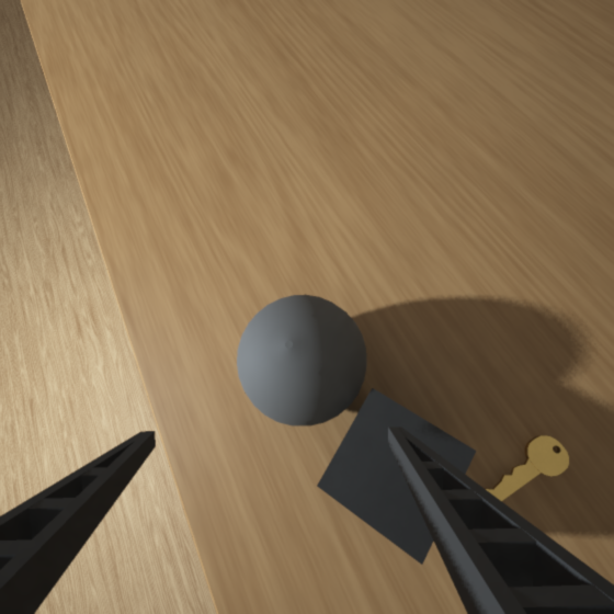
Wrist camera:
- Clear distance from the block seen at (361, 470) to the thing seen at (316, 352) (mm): 5
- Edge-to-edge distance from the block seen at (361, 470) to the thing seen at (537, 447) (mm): 25
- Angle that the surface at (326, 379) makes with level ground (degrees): 38
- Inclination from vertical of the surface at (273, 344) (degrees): 79
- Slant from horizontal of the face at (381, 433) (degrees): 0
